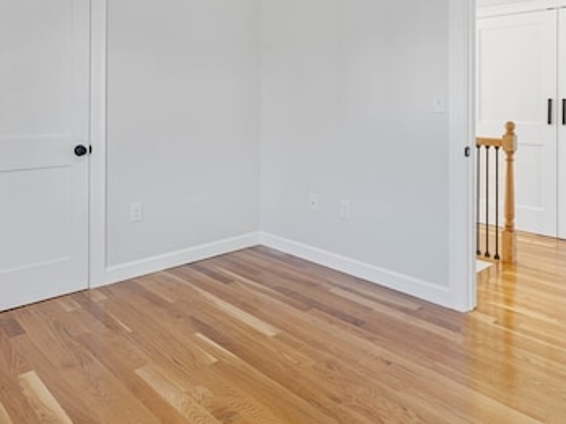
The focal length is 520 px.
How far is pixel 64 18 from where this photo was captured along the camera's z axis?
3.04 meters

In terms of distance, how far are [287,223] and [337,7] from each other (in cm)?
170

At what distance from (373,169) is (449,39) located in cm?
96

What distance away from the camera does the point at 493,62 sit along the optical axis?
4.97 meters

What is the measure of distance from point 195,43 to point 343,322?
2284 mm

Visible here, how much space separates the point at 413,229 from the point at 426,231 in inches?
3.9

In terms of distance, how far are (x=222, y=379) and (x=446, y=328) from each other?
1.25m

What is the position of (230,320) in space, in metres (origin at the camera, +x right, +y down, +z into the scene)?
(-0.30, 0.60, 2.91)

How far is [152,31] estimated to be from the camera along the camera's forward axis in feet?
11.5

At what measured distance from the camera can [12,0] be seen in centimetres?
282

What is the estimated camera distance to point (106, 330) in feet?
9.10

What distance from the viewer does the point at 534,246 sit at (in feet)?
14.7

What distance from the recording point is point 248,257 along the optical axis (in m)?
4.09

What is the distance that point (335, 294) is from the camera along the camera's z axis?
3.32 meters

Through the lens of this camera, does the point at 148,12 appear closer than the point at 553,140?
Yes

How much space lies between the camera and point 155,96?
358cm

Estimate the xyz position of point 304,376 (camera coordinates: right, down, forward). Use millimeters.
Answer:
(95, 720, 2327)

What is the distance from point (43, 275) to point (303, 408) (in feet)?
6.34

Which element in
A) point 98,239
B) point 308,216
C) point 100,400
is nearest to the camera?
point 100,400

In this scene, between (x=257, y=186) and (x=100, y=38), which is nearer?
(x=100, y=38)

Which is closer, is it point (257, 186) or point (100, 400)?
point (100, 400)

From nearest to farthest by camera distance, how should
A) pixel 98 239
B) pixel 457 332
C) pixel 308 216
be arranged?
pixel 457 332 → pixel 98 239 → pixel 308 216

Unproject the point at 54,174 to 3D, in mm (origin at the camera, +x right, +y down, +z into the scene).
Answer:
(-1408, -234, 3140)
